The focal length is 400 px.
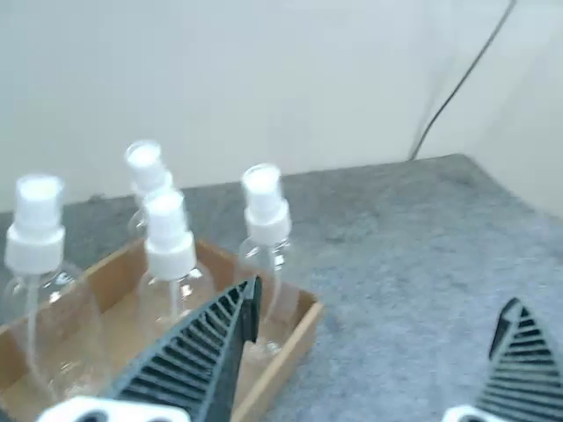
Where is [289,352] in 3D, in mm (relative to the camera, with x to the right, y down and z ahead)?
(-1, 84, 238)

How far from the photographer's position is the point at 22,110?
13.82 inches

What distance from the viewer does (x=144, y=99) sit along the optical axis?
0.38 m

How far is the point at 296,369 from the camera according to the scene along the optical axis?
0.27 m

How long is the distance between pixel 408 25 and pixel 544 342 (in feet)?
1.33

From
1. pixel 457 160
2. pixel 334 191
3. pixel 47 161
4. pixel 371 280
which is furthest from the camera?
pixel 457 160

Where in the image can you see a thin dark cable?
(454, 91)

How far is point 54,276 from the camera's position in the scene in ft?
0.64

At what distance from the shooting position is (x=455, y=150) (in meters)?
0.56

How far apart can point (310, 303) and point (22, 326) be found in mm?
167

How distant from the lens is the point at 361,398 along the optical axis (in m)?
0.26

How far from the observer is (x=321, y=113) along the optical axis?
0.45 meters

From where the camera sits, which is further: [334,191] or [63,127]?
[334,191]

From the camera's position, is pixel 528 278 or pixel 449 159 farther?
pixel 449 159

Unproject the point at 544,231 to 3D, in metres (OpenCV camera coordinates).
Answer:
(0.266, 0.021, 0.421)

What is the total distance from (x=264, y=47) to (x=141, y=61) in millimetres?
116

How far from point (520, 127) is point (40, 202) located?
0.61 m

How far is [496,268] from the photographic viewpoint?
0.37 meters
